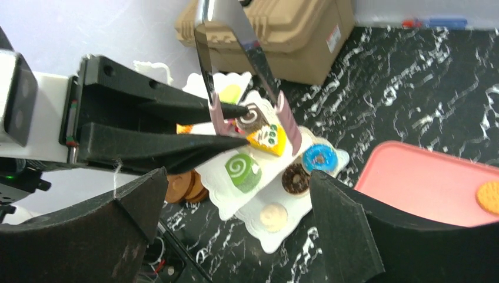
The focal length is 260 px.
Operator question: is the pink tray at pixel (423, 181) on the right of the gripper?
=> yes
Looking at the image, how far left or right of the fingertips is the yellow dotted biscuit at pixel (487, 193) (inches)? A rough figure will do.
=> My estimate is 14 in to the right.
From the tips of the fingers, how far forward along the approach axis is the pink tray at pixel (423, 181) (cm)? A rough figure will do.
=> Approx. 13 cm.
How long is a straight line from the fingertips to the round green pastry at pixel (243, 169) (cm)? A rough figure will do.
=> roughly 27 cm
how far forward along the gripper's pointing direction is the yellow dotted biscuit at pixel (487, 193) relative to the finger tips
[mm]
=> Close to 92 mm.
